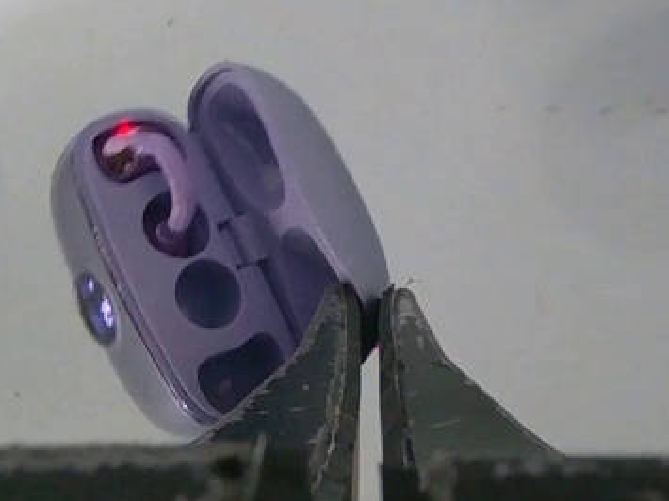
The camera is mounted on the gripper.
range to the purple charging case at pixel [212, 247]: 151mm
depth of the surface at [372, 2]: 249mm
closer to camera (the surface at [261, 262] vs the surface at [385, 32]): the surface at [261, 262]
range the surface at [372, 2] to the purple charging case at pixel [212, 247]: 129mm
